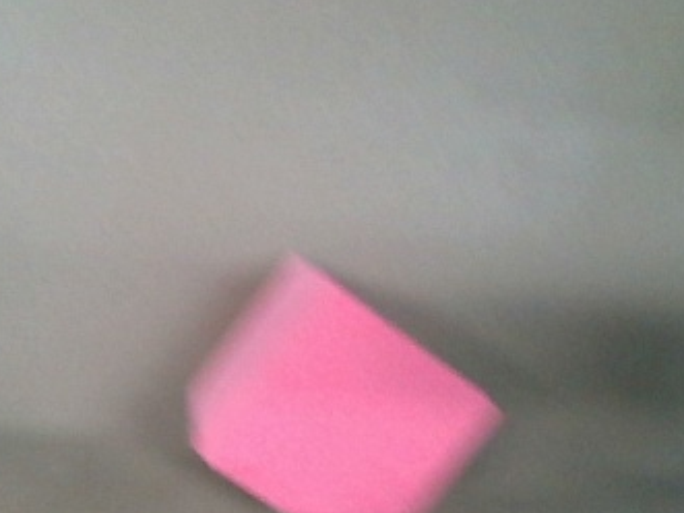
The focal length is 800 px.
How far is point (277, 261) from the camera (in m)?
0.270
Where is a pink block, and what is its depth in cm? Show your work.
Location: (319, 406)
Edge pixels: (269, 504), (397, 331)
Size in pixels = sqrt((397 - 269)^2 + (504 - 331)^2) = 215 px
True size: about 5.8 cm
Distance from the camera = focal length * true size / size in pixels = 800 * 5.8 / 215 = 21.6 cm
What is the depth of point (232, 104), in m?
0.263
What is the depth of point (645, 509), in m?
0.293
